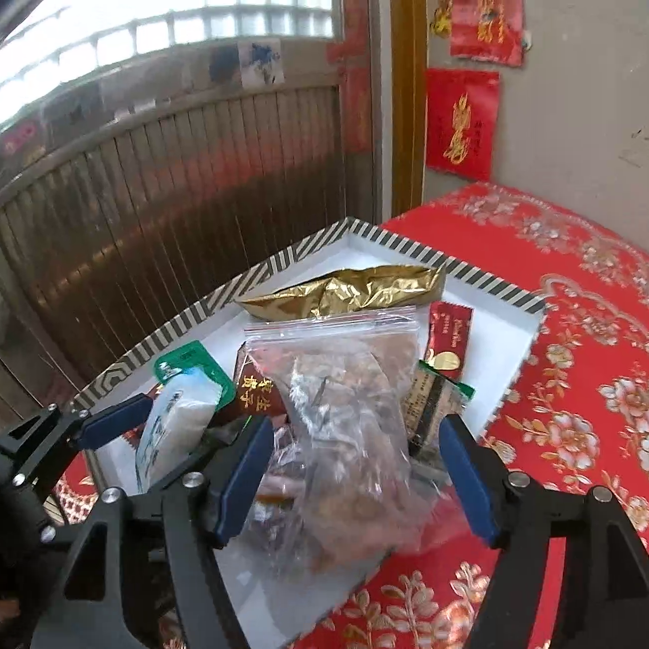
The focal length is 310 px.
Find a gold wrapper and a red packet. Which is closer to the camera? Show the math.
Gold wrapper: pixel (340, 291), depth ≈ 24.6 cm
Red packet: pixel (463, 98), depth ≈ 47.6 cm
Comparison: 24.6 < 47.6
Closer: gold wrapper
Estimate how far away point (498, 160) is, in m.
0.521
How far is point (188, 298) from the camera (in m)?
0.447
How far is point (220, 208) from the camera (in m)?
0.414
